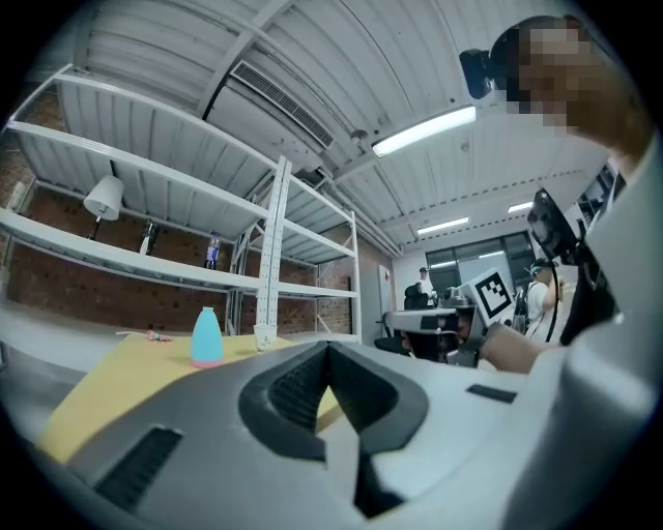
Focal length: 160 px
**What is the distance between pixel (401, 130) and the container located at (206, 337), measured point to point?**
2.01 metres

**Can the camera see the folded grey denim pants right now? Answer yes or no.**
No

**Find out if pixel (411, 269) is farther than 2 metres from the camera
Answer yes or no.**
Yes

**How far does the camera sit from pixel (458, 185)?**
2.26 metres

